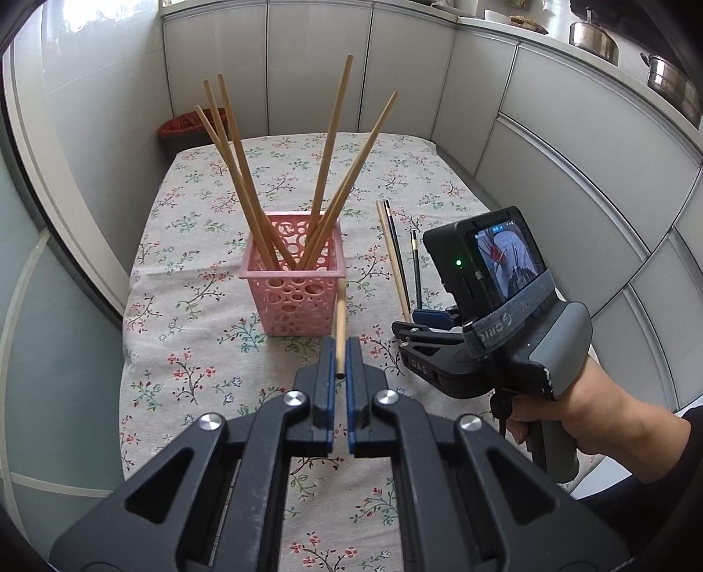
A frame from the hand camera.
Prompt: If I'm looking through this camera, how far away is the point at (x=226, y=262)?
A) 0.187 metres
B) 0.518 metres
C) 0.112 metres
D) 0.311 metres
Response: D)

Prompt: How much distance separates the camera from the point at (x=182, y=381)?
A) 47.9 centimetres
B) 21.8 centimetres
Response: B)

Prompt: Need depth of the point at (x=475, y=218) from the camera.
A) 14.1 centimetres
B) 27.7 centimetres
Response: A)

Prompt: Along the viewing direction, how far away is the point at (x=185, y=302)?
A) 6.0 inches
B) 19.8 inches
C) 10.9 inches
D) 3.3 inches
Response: C)

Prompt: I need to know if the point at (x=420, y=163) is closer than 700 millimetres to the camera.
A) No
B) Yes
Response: B)

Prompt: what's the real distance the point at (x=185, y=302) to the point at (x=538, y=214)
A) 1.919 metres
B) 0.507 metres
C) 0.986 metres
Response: C)

